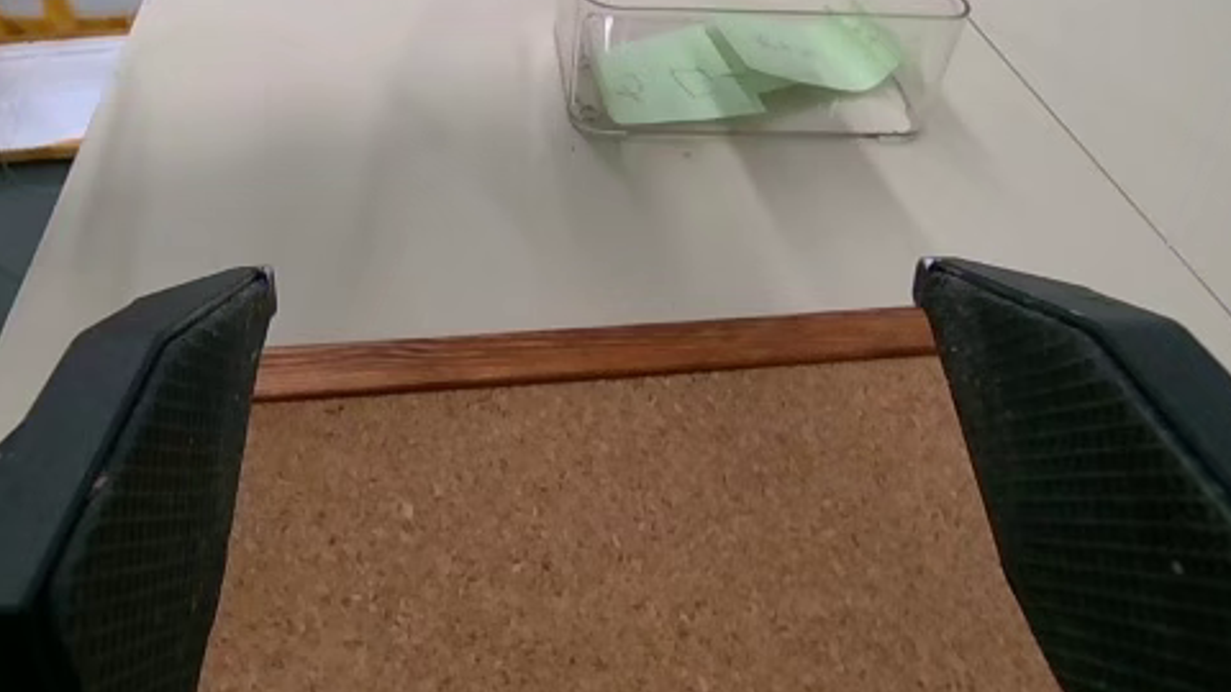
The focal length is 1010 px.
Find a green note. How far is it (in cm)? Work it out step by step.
Pixel: (845, 52)
Edges: (805, 19), (805, 83)
Size in the image = 83 - 19 = 64 px
Physical size ≈ 2.7 cm
Distance = focal length × physical size / size in the image = 1010 × 2.7 / 64 = 42.6 cm
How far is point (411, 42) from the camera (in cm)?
42.8
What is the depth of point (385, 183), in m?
0.354
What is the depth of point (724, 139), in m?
0.388
